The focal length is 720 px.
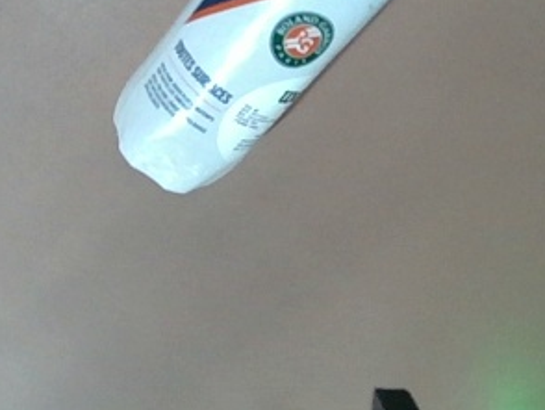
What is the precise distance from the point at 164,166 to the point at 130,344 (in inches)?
8.87

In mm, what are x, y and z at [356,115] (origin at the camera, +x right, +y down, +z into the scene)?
(48, -52, 418)

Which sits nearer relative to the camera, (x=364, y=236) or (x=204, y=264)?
(x=364, y=236)

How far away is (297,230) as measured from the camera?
470 millimetres

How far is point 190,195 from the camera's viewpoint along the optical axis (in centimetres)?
46.7

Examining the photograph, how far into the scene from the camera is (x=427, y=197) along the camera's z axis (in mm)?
442

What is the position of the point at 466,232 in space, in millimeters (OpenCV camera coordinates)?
(117, 16, 452)

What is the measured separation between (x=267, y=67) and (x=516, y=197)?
185mm

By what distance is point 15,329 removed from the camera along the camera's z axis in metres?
0.565

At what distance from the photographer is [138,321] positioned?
1.766 feet

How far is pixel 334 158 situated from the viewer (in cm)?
43.6

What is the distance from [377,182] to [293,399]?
205mm

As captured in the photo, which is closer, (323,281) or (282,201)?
(282,201)

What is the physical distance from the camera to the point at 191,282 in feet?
1.668

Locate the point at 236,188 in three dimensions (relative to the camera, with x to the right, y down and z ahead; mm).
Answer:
(-24, -11, 458)

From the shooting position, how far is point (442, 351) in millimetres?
508

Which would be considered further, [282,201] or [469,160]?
[282,201]

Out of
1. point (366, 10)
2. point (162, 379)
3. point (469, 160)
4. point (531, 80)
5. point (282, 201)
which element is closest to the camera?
point (366, 10)

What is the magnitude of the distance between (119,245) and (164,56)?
0.185 m

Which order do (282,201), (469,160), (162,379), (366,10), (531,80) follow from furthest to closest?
(162,379) > (282,201) > (469,160) > (531,80) > (366,10)

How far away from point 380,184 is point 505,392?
187 mm

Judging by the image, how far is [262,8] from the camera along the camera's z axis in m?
0.318

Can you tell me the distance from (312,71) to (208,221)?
0.167 meters
